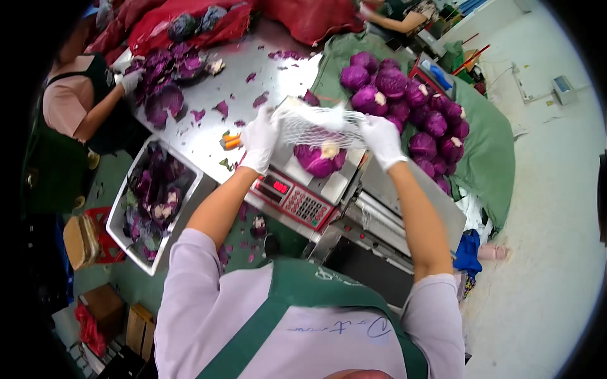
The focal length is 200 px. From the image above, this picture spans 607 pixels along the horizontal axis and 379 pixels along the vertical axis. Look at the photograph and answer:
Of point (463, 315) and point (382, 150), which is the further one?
point (463, 315)

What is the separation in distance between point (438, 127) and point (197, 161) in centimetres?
83.9

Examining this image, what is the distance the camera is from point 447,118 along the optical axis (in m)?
0.567

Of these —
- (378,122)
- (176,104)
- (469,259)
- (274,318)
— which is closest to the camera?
(274,318)

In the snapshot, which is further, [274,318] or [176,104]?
[176,104]

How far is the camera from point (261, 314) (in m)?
0.207

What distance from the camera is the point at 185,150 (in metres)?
0.509

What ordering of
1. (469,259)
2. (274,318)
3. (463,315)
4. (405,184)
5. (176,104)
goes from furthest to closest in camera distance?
(469,259) → (463,315) → (176,104) → (405,184) → (274,318)

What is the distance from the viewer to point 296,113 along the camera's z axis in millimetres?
374

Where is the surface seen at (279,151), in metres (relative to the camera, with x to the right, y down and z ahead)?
(-0.098, -0.119, 0.480)

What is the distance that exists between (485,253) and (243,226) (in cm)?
144.0

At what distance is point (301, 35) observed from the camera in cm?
59.0

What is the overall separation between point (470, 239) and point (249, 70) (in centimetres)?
117.0

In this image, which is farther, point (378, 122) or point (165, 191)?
point (165, 191)

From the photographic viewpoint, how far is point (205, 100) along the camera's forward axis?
53.9 centimetres

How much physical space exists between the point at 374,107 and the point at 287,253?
1.111m

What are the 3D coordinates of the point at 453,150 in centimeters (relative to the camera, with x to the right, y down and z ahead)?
(52.2, -18.4, 60.0)

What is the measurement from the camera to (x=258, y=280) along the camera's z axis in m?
0.262

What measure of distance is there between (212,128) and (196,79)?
24.4cm

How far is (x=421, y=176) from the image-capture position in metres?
0.526

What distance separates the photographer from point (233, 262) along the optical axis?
1257mm

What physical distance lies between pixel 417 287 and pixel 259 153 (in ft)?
1.254

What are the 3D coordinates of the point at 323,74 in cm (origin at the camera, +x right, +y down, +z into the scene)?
(2.2, -48.0, 64.8)
